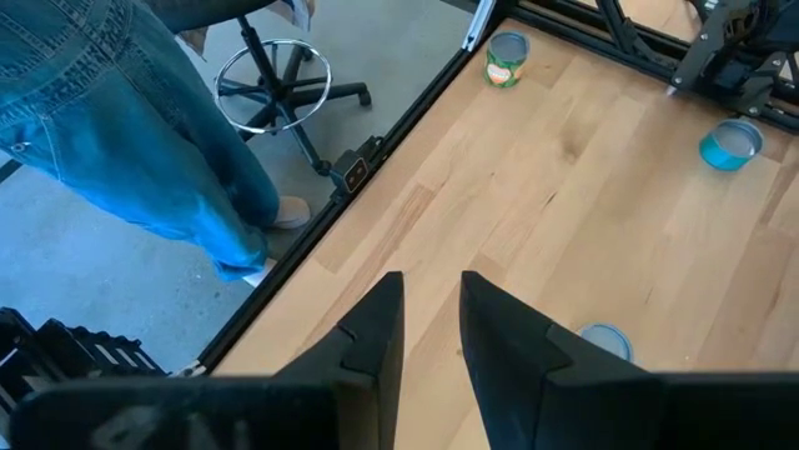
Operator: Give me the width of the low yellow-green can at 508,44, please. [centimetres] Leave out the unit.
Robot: 5.7
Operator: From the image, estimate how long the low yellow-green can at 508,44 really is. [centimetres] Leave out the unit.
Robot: 8.5
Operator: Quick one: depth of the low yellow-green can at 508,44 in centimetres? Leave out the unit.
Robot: 62.4
